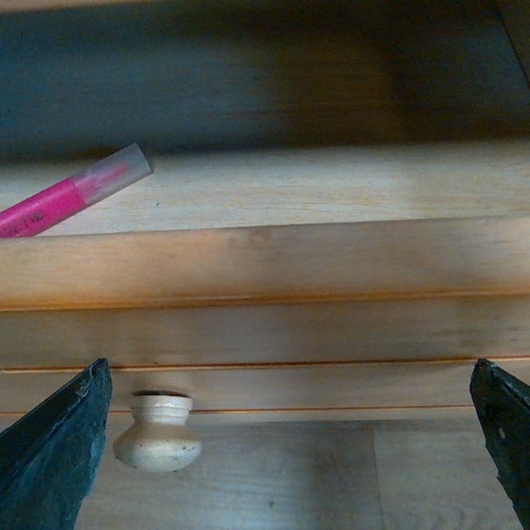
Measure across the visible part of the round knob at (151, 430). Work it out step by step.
True size: about 1.8 cm
Opposite edges: (126, 429), (197, 434)
Size in the image = sqrt((197 - 126)^2 + (434 - 429)^2) = 71 px
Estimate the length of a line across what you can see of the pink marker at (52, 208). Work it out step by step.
True size: about 1.6 cm
Opposite edges: (43, 190), (59, 222)
Size in the image = sqrt((59 - 43)^2 + (222 - 190)^2) = 36 px
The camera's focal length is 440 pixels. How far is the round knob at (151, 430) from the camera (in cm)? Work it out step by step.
Depth = focal length * true size / size in the image = 440 * 1.8 / 71 = 11.2 cm
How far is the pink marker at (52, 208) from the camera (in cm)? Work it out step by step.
Depth = focal length * true size / size in the image = 440 * 1.6 / 36 = 19.6 cm
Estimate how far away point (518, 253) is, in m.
0.07
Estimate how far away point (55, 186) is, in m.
0.20
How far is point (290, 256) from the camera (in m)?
0.07
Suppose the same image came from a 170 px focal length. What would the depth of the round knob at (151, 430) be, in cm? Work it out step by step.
Depth = focal length * true size / size in the image = 170 * 1.8 / 71 = 4.3 cm
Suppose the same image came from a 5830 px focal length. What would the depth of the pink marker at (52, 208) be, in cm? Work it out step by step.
Depth = focal length * true size / size in the image = 5830 * 1.6 / 36 = 259.1 cm
